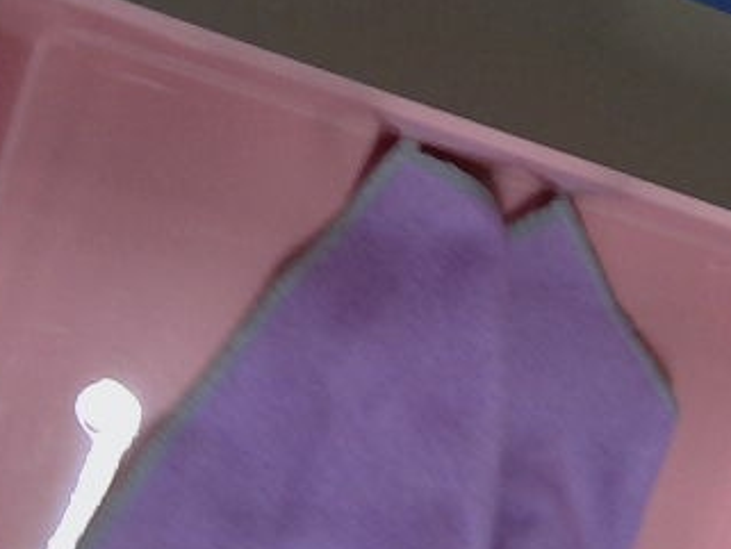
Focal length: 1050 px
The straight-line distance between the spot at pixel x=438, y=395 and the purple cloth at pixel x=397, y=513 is 4.2 cm.
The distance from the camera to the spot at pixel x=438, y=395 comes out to 35.6 cm.
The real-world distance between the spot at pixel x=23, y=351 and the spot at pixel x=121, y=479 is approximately 5.3 cm.
